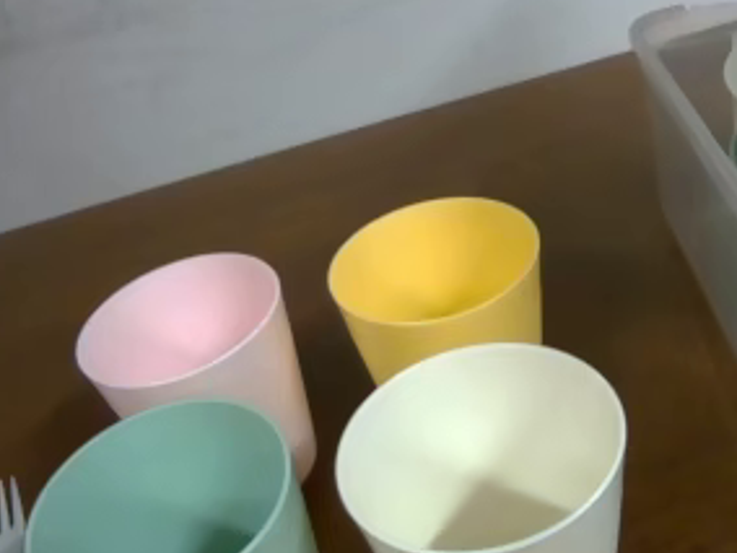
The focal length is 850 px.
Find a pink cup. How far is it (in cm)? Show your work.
Position in the image: (188, 336)
Edges: (100, 306), (298, 375)
Span in the image = √((298 − 100)² + (375 − 306)²) = 210 px
Actual span ≈ 8.0 cm
Depth = focal length × actual span / span in the image = 850 × 8.0 / 210 = 32.4 cm
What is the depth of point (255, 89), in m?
0.581
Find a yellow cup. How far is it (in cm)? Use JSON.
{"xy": [434, 276], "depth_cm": 33.7}
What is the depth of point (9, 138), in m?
0.569
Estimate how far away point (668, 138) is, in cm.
36.4
